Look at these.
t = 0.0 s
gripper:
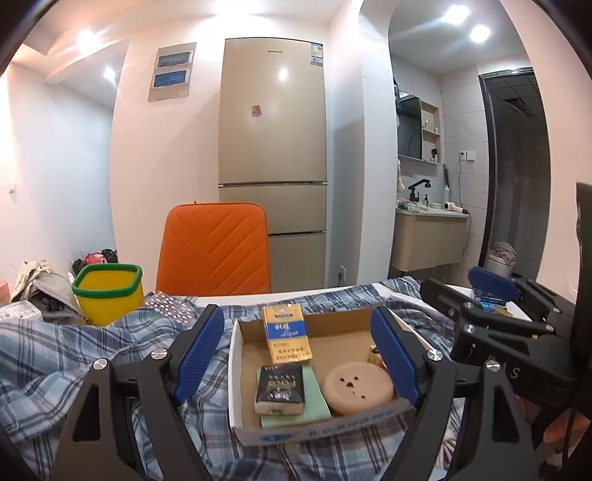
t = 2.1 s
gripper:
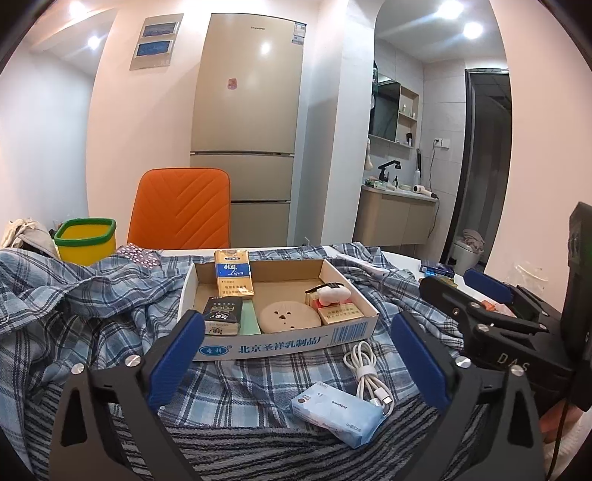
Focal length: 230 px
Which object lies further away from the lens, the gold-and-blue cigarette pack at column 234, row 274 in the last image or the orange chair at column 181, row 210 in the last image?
orange chair
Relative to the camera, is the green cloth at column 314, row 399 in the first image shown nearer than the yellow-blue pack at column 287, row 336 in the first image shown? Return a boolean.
True
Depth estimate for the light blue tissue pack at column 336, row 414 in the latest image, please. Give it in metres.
0.145
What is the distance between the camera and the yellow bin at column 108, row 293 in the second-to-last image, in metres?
0.262
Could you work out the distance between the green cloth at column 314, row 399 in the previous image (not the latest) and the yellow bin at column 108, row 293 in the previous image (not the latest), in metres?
0.334
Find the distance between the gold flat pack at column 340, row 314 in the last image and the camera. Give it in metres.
0.289
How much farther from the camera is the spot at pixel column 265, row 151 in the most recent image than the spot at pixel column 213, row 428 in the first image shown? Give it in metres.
0.897
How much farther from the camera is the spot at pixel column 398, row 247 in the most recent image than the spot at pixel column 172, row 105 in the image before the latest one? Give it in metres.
0.958
